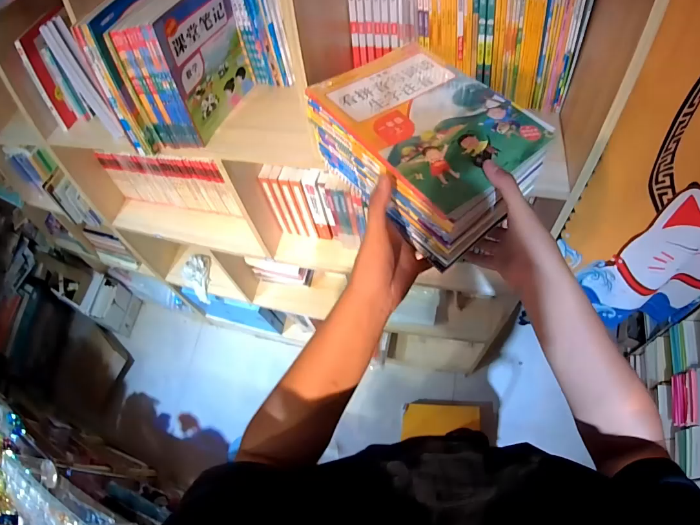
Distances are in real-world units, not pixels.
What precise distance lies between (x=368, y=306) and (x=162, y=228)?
0.893 meters

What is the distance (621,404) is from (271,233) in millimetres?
850

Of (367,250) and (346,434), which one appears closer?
(367,250)

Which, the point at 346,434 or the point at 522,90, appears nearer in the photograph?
the point at 522,90

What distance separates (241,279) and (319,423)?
0.944 metres

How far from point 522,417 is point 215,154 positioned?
4.894ft

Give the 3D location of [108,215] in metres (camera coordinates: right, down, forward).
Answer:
(-0.799, -0.125, 1.123)

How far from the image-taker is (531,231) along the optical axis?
35.6 cm

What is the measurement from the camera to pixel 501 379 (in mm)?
1587

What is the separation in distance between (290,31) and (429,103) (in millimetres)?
192

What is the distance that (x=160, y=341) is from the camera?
6.400 feet

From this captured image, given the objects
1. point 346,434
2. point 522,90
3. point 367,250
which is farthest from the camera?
point 346,434

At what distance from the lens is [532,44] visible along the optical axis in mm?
511

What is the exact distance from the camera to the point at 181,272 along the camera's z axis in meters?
1.444

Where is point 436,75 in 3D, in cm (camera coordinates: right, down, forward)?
(10.6, -24.0, 46.4)

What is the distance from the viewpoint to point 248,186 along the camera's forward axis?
31.53 inches

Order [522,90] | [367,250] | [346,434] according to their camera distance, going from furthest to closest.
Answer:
[346,434], [522,90], [367,250]

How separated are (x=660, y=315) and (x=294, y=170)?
1.390 m

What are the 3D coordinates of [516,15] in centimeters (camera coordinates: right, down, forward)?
(23.7, -37.2, 47.4)

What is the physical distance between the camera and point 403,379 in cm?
161.9

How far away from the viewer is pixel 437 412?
1460mm

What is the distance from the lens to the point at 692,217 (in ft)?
2.061
